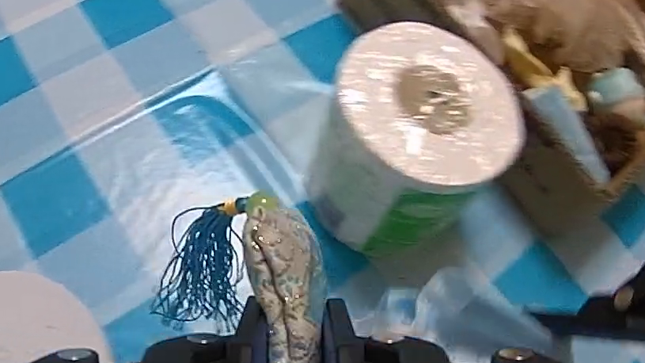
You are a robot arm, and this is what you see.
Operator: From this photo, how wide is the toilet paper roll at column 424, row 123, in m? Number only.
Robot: 0.090
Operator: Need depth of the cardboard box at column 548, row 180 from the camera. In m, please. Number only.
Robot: 0.350
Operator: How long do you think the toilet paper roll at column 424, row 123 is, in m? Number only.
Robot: 0.133
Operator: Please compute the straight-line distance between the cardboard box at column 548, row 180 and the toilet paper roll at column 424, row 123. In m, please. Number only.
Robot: 0.119
